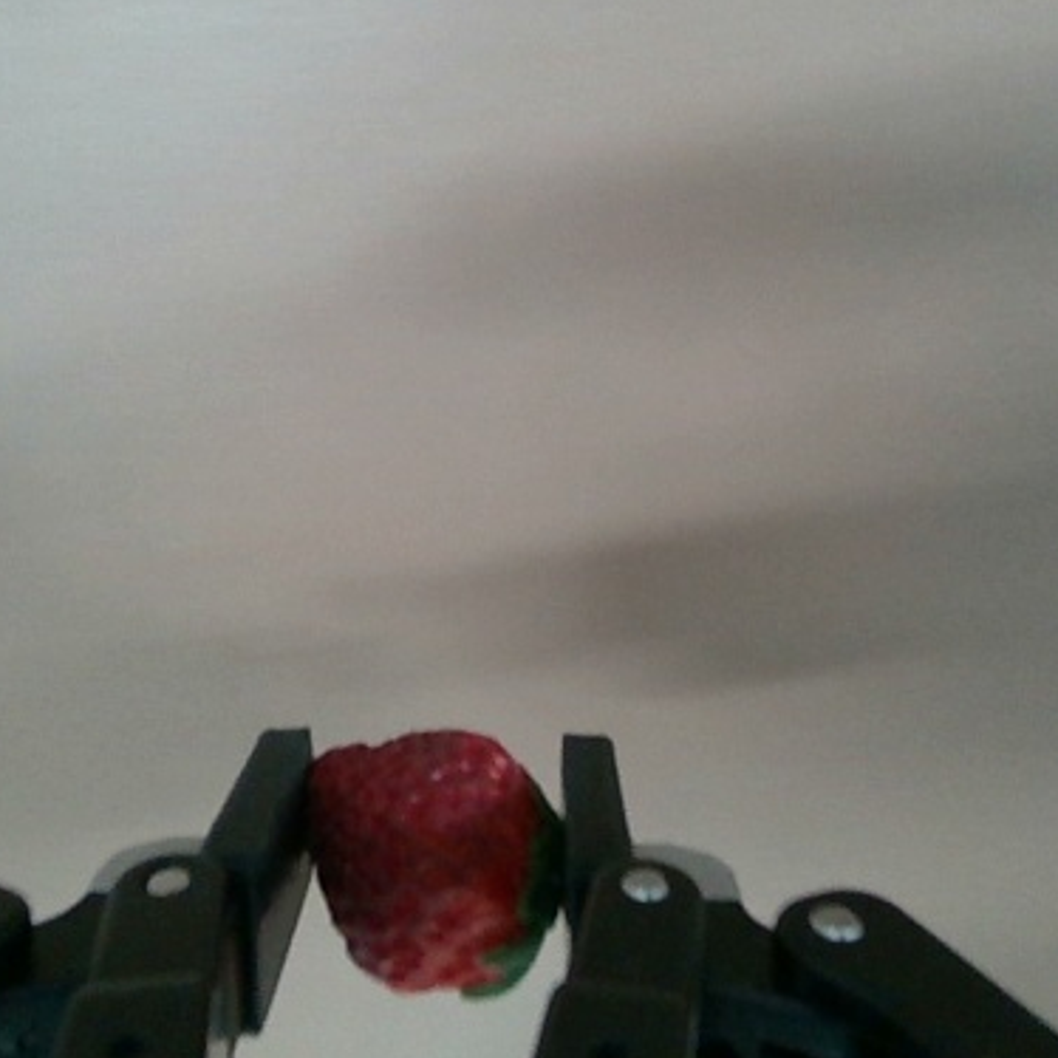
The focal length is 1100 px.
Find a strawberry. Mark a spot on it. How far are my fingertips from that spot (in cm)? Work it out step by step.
Where the fingertips would meet: at (441, 796), depth ~ 16.4 cm
Strawberry: at (434, 830), depth ~ 12.8 cm
Forward = object depth - fingertip depth = 12.8 - 16.4 = -3.6 cm
Right of the fingertips ~ 0.2 cm
Down from the fingertips ~ -0.9 cm
Straight-line distance = sqrt(forward**2 + right**2 + down**2) = sqrt((-3.6)**2 + 0.2**2 + (-0.9)**2) = 3.7 cm
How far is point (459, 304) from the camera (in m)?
0.215
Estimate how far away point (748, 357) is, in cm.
21.5
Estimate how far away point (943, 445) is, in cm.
21.7
